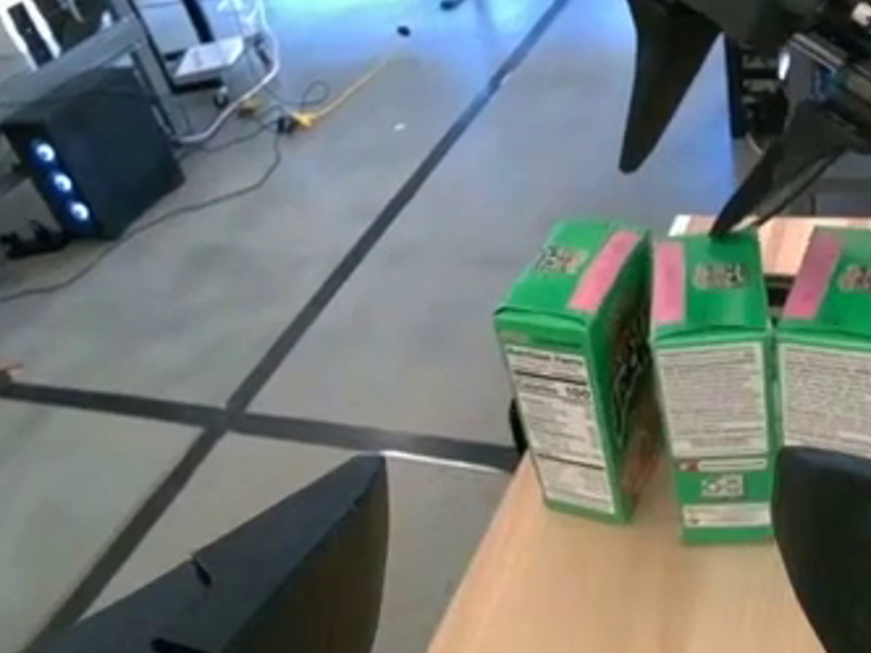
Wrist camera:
Along the tool axis, the green cereal box near <575, 308> sits beyond the tool tip by 8.7 in.
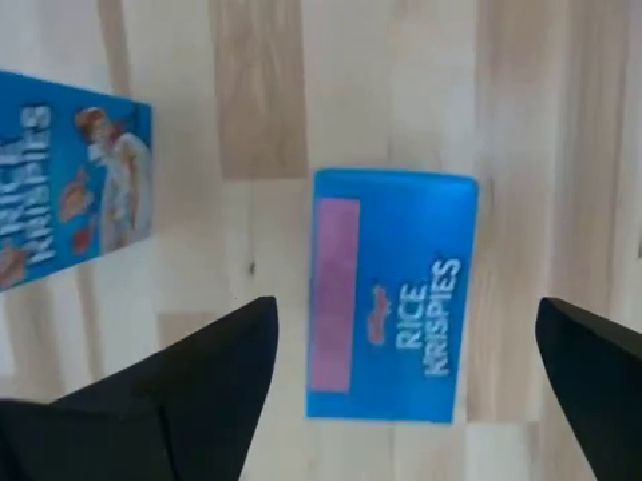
Along the tool axis, the blue cereal box near <46, 142> sits beyond the tool tip by 2.3 in.
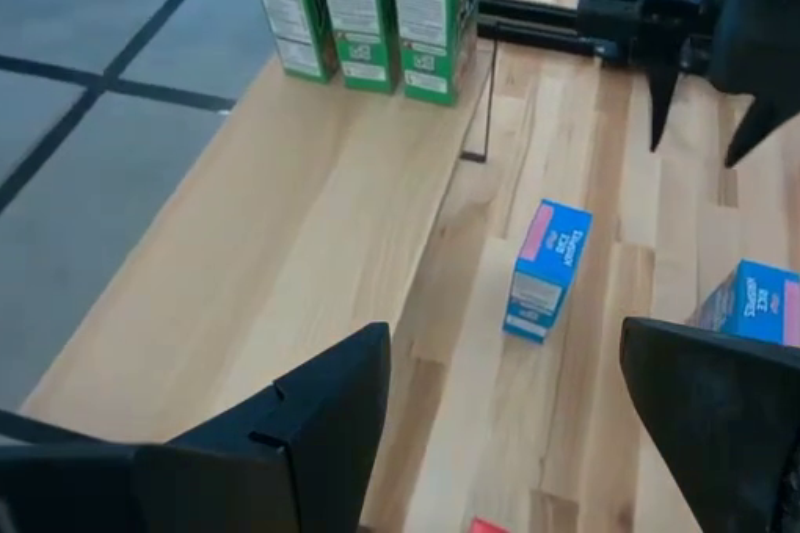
Along the tool axis, the blue box near <548, 261> sits beyond the tool tip by 10.4 in.
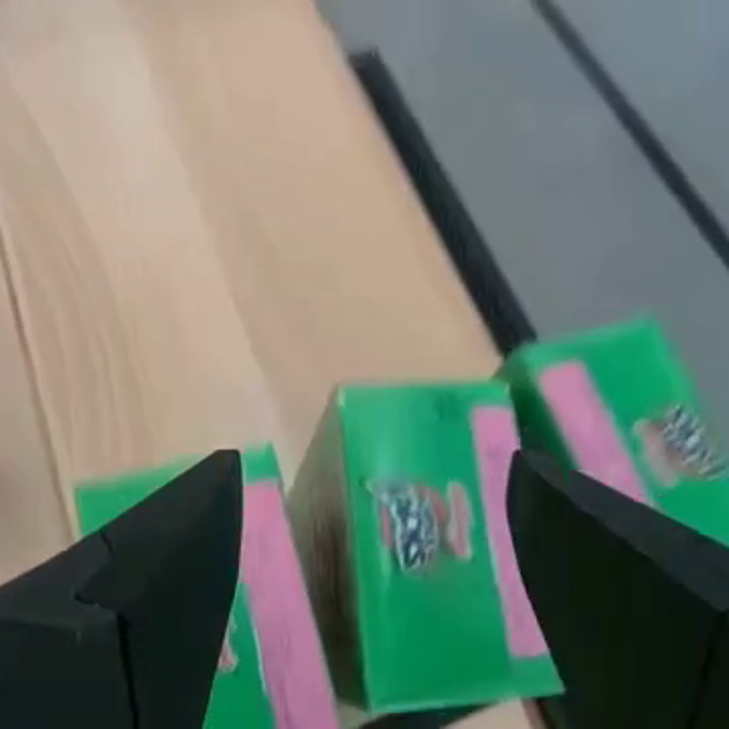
Along the tool axis, the green cereal box near <604, 393> sits beyond the tool tip by 2.0 in.
